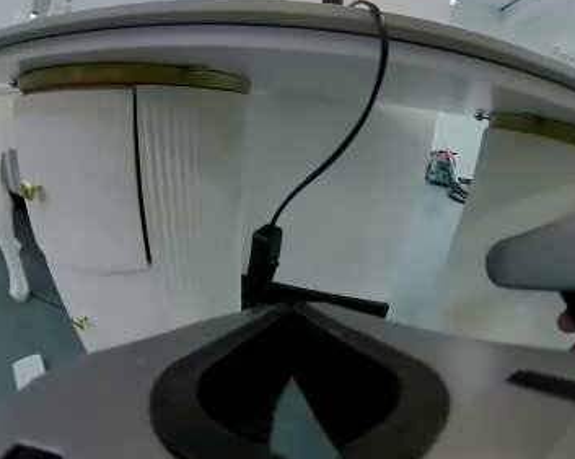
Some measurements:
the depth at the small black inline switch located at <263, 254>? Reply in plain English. 170 millimetres, roughly.
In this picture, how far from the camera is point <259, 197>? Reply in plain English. About 807 millimetres from the camera.
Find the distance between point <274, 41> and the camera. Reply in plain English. Close to 137 millimetres.
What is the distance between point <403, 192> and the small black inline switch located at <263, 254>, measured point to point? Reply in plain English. It's about 657 millimetres.
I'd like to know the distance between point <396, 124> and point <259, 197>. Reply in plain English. Just about 480 millimetres.
